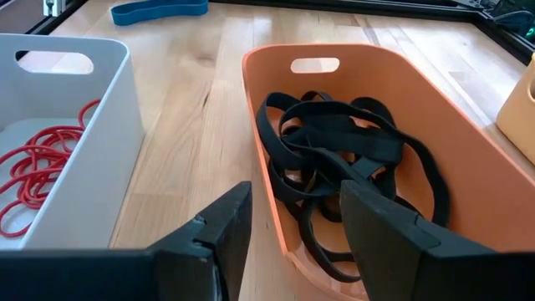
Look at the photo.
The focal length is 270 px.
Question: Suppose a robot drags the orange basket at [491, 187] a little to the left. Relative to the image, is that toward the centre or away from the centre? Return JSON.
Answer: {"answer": "toward the centre"}

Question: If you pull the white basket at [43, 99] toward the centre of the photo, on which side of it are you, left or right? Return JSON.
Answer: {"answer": "right"}

